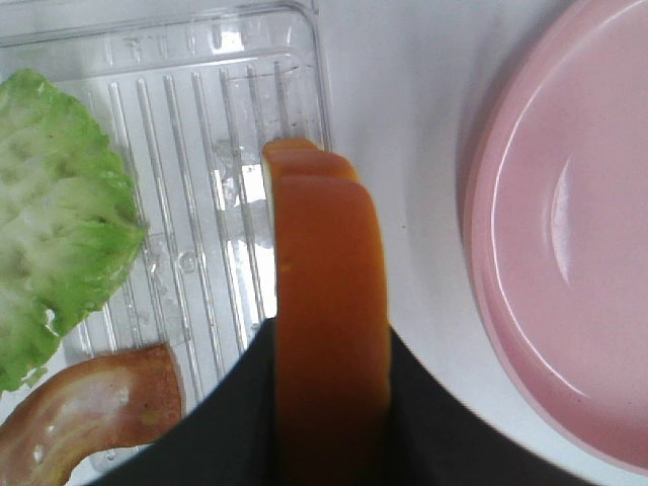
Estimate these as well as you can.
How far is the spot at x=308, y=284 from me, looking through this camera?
7.9 cm
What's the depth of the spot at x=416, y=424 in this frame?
7.3 cm
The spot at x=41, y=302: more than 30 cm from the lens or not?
No
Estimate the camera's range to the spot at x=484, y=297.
20.2 cm
